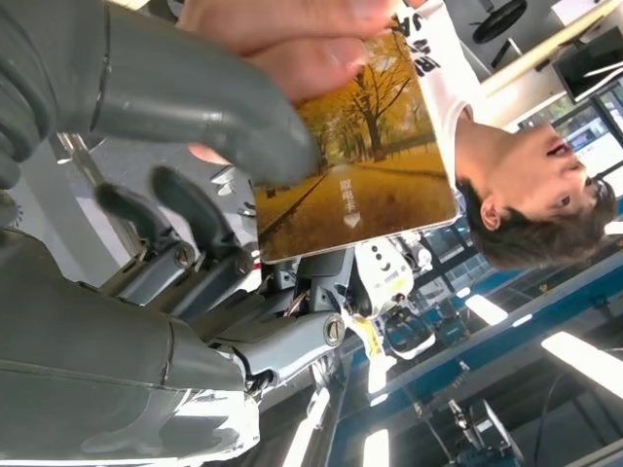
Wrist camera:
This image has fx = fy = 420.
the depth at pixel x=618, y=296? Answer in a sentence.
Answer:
Measured from the camera, pixel x=618, y=296 is 3.6 meters away.
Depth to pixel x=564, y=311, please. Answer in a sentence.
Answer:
The camera is separated from pixel x=564, y=311 by 3.7 meters.
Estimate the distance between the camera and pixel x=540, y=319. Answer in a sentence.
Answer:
The depth of pixel x=540, y=319 is 3.7 meters.
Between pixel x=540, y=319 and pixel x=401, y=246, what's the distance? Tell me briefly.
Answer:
Straight-line distance, pixel x=540, y=319 to pixel x=401, y=246: 2.4 meters.
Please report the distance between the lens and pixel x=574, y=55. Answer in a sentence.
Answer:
Pixel x=574, y=55 lies at roughly 2.5 meters from the camera.
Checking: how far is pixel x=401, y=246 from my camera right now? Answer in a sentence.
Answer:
As far as I can tell, pixel x=401, y=246 is 2.0 meters from the camera.
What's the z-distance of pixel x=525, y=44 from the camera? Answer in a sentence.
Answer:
The range from the camera to pixel x=525, y=44 is 2.4 meters.
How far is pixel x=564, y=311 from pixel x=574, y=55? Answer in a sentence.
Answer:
The direct distance between pixel x=564, y=311 and pixel x=574, y=55 works out to 2.2 meters.
